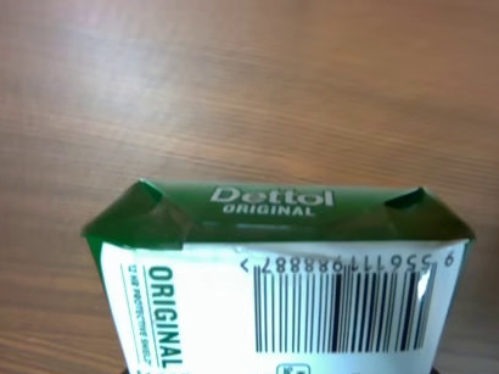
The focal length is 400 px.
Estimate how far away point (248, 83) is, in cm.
20.6
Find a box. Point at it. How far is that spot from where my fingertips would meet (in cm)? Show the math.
Where the fingertips would meet: at (280, 359), depth ≈ 9.5 cm
Box: at (281, 284), depth ≈ 5.5 cm
Ahead = object depth - fingertip depth = 5.5 - 9.5 = -4.0 cm
Right of the fingertips ≈ 0.1 cm
Down from the fingertips ≈ -2.5 cm
Straight-line distance = sqrt(ahead^2 + right^2 + down^2) = sqrt((-4.0)^2 + 0.1^2 + (-2.5)^2) = 4.7 cm
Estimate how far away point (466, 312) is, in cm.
23.2
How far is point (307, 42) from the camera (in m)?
0.202
